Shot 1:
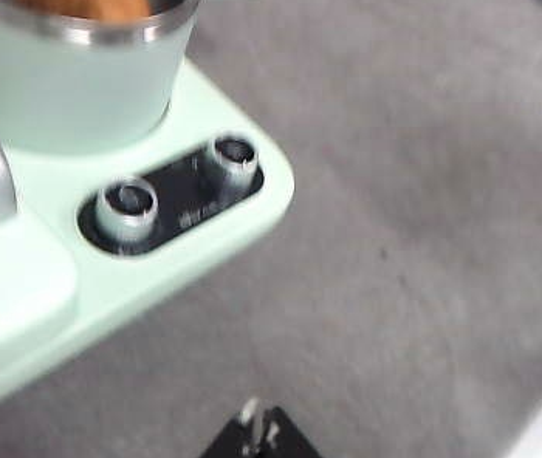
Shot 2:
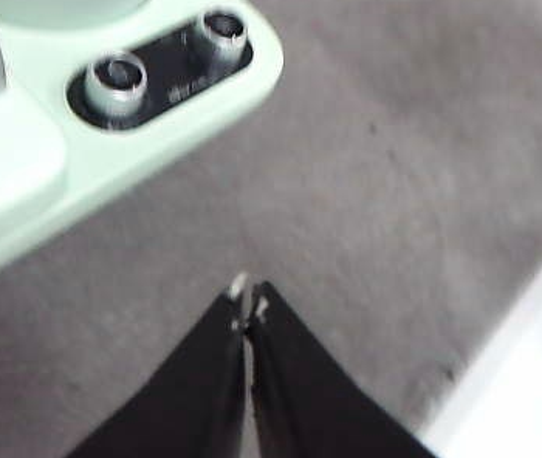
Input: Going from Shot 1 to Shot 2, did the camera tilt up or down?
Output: Down.
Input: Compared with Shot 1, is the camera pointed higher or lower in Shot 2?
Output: Lower.
